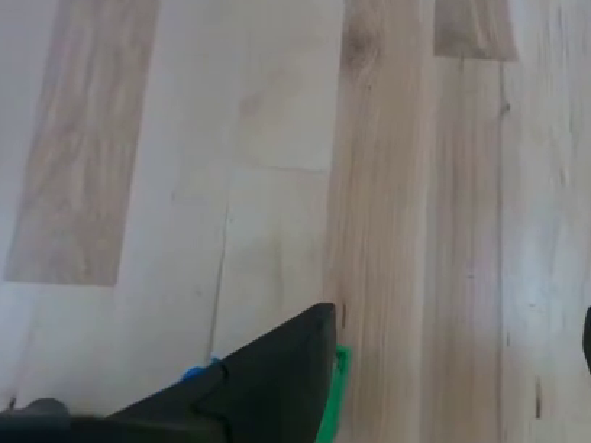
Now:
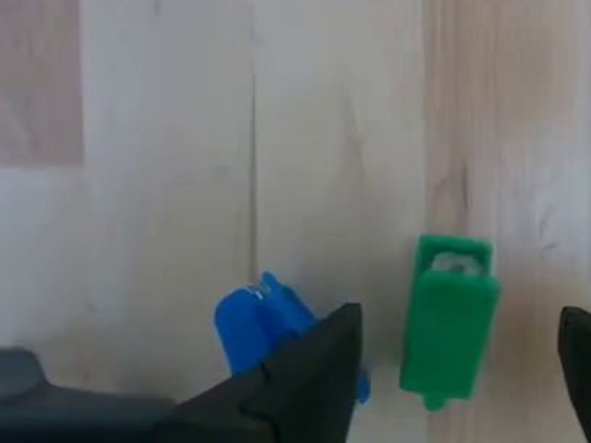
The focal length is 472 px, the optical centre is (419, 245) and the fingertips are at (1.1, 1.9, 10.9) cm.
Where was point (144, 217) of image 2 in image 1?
[146, 319]
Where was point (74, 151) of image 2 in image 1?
[111, 278]
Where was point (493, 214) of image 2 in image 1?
[360, 329]
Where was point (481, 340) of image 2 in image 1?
[337, 407]
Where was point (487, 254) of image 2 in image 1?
[346, 352]
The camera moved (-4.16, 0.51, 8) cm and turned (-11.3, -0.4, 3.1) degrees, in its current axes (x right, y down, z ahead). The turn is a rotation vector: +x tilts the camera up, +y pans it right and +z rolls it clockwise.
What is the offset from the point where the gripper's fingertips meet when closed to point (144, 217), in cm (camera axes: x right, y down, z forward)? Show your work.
Match in image 1: (146, 319)
Lens distortion: small
Corrected for the turn = (146, 319) rotated by (11.3, 0.4, -3.1) degrees = (156, 240)
Shift in y = 240 − 217 = 23 px
Pixels from centre = 240 − 245 = -5 px
Depth = (focal length × move down − pixels from centre × move ahead) / shift = (472 × 0.51 − (-5) × 8) / 23 = (240.72 − (-40)) / 23 = 280.72 / 23 = 12.2 cm
Right of the camera = (x − centre x) × depth / focal length = (144 − 419) × 12.2 / 472 = -7.1 cm
Down from the camera = (y − centre y) × depth / focal length = (217 − 245) × 12.2 / 472 = -0.7 cm
From the fingertips = (right, down, depth) − fingertips = (-7.1, -0.7, 12.2) − (1.1, 1.9, 10.9) = (-8.2, -2.6, 1.3) cm
Would the fingertips close on that exact spot? no
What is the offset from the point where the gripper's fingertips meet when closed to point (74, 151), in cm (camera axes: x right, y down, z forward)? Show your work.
Match in image 1: (111, 278)
Lens distortion: small
Corrected for the turn = (111, 278) rotated by (11.3, 0.4, -3.1) degrees = (115, 201)
Shift in y = 201 − 151 = 50 px
Pixels from centre = 201 − 245 = -44 px
Depth = (focal length × move down − pixels from centre × move ahead) / shift = (472 × 0.51 − (-44) × 8) / 50 = (240.72 − (-352)) / 50 = 592.72 / 50 = 11.9 cm
Right of the camera = (x − centre x) × depth / focal length = (74 − 419) × 11.9 / 472 = -8.7 cm
Down from the camera = (y − centre y) × depth / focal length = (151 − 245) × 11.9 / 472 = -2.4 cm
From the fingertips = (right, down, depth) − fingertips = (-8.7, -2.4, 11.9) − (1.1, 1.9, 10.9) = (-9.8, -4.3, 1.0) cm
Would the fingertips close on that exact spot? no
